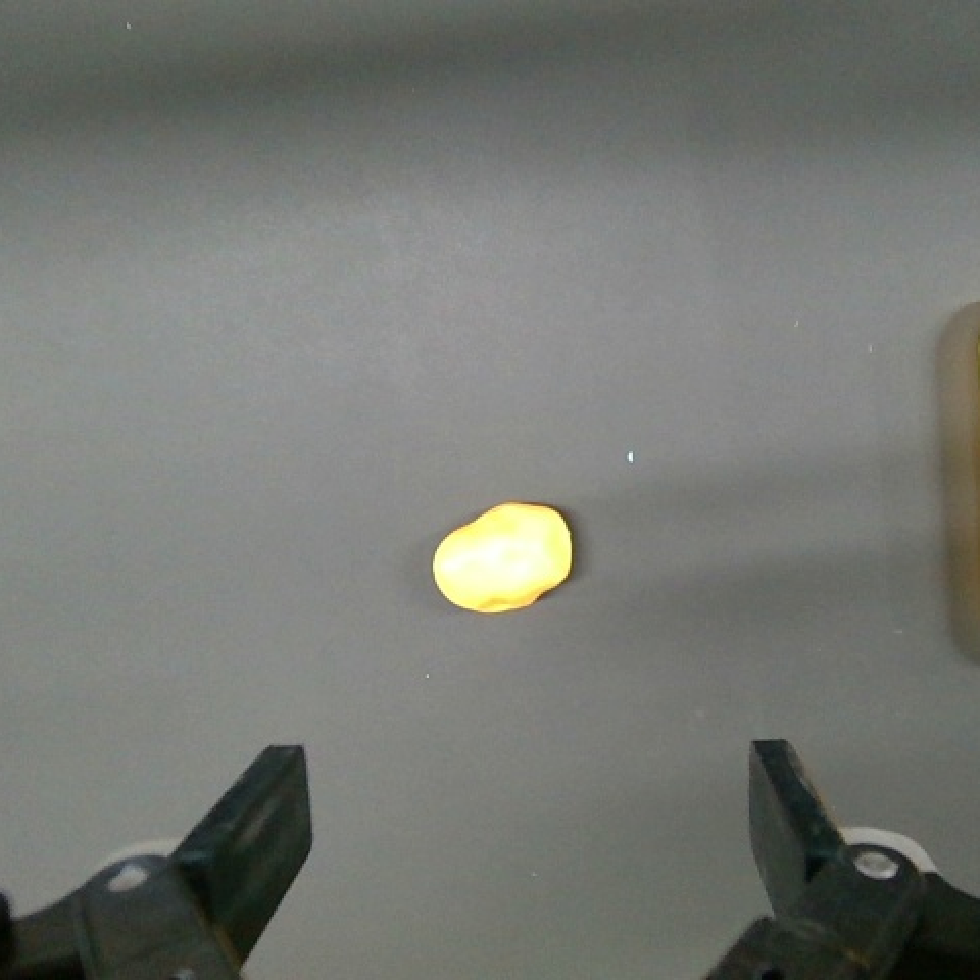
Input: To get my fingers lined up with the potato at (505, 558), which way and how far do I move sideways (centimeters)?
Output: left by 4.1 centimeters
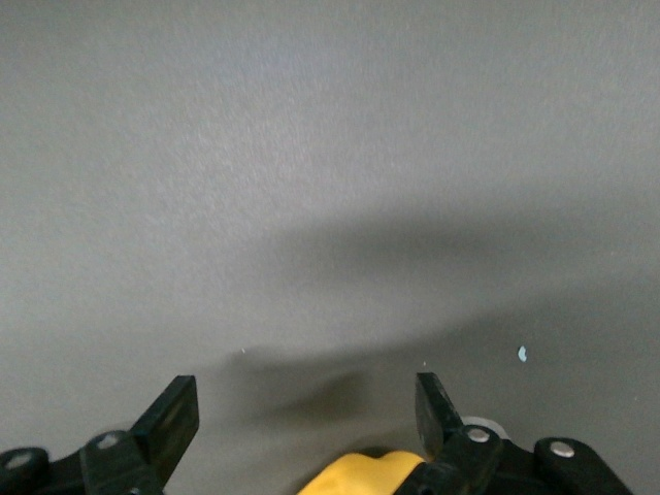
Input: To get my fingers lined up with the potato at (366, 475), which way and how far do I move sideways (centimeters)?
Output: right by 2.4 centimeters
